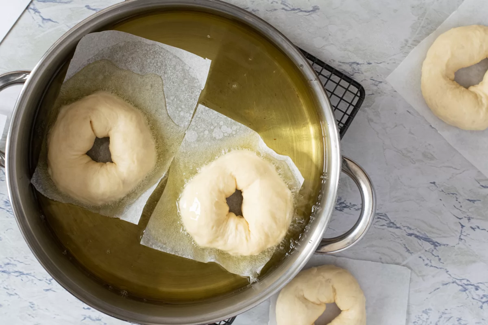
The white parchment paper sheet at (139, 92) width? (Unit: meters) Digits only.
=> 0.117
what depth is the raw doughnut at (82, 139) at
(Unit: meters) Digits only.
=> 0.384
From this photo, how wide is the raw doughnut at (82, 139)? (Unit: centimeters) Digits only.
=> 9.2
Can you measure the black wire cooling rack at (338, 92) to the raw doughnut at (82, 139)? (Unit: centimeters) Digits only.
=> 23.9
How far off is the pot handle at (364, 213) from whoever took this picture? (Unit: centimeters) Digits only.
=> 38.4
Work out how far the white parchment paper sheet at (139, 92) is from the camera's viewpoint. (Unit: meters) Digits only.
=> 0.409
